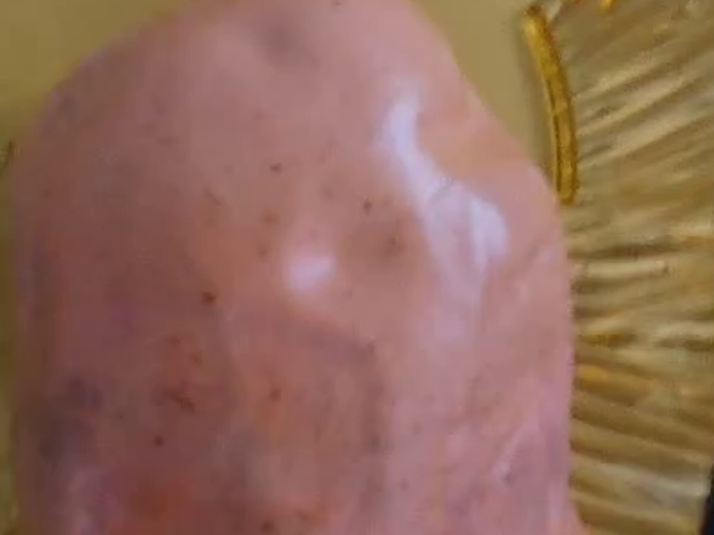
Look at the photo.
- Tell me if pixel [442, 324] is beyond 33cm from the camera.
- no
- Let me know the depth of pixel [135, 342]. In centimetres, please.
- 14.7cm
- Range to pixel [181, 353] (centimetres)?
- 14.6cm
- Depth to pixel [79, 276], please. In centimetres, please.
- 15.4cm
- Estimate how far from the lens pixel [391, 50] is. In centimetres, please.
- 16.1cm
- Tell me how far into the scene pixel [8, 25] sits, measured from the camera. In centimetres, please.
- 19.6cm
